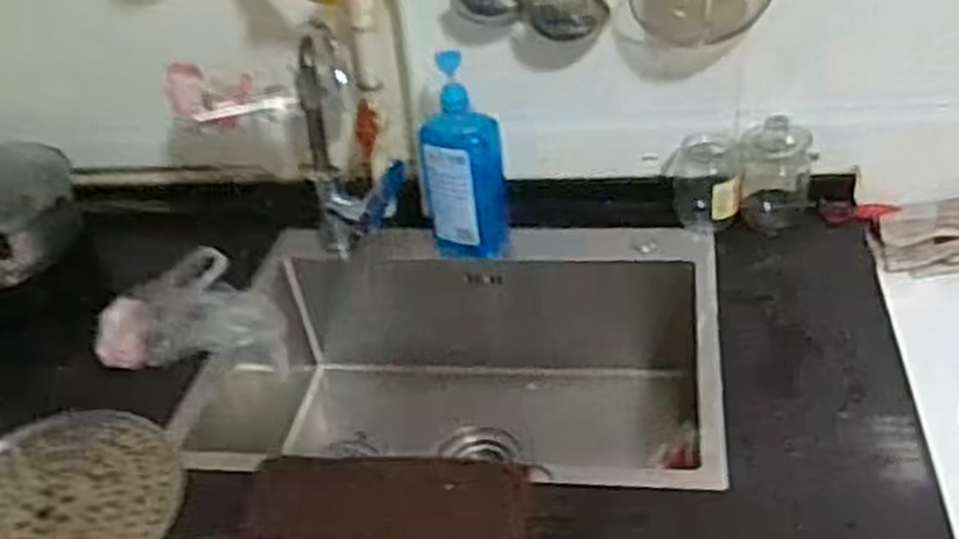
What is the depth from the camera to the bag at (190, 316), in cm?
109.3
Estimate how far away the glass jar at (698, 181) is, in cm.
120.3
